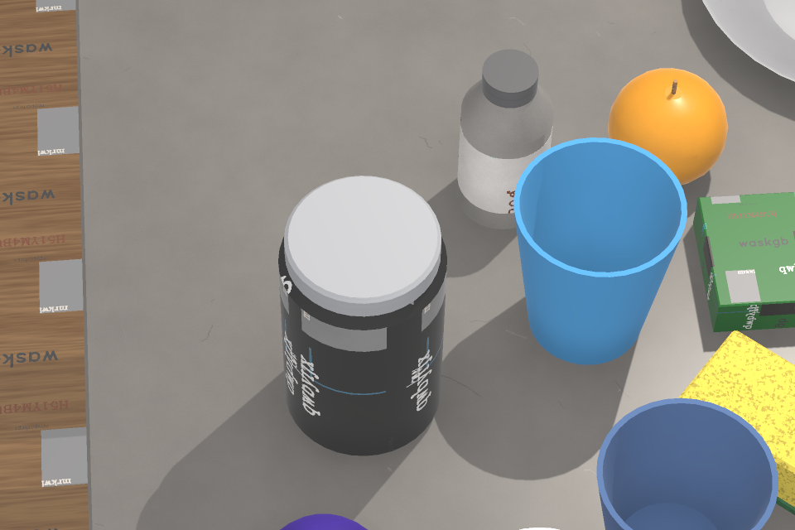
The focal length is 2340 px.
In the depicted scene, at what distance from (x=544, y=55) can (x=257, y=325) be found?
254mm

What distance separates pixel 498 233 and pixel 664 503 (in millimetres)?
192

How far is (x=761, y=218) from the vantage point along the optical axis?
1291mm

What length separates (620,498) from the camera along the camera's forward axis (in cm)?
118.7

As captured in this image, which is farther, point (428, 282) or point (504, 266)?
point (504, 266)

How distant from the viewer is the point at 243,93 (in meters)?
1.371

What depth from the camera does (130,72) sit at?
137.9 cm

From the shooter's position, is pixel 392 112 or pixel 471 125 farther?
pixel 392 112

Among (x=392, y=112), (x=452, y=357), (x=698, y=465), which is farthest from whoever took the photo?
(x=392, y=112)

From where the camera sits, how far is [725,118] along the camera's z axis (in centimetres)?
130.8

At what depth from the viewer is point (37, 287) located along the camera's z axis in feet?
6.627

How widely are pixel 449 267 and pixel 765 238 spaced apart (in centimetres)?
17.5

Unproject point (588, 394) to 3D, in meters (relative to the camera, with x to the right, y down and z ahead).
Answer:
(0.102, 0.070, 1.254)

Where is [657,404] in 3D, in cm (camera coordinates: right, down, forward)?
(12.8, 6.9, 115.6)

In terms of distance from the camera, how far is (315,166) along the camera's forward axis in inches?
52.79

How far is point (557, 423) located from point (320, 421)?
0.130 meters

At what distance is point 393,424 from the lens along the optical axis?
1.204 metres
